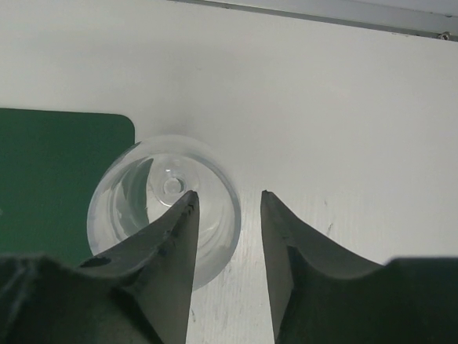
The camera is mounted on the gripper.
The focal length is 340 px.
Horizontally, the dark green placemat at pixel (2,166) is offset from the gripper to the left.
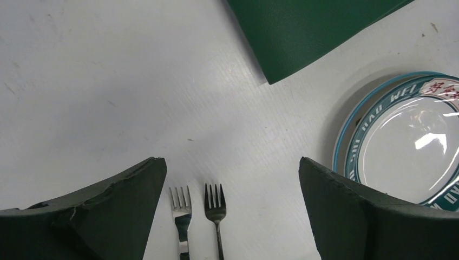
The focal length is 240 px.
Horizontally, the dark fork at pixel (214,208) is offset from the gripper to the left.
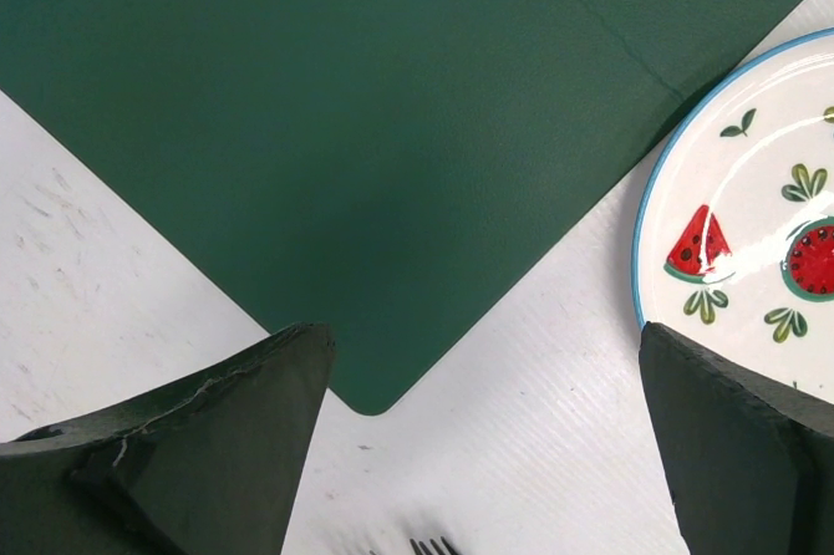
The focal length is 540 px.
Horizontally, the plate at pixel (822,235) is offset from the gripper to the right.
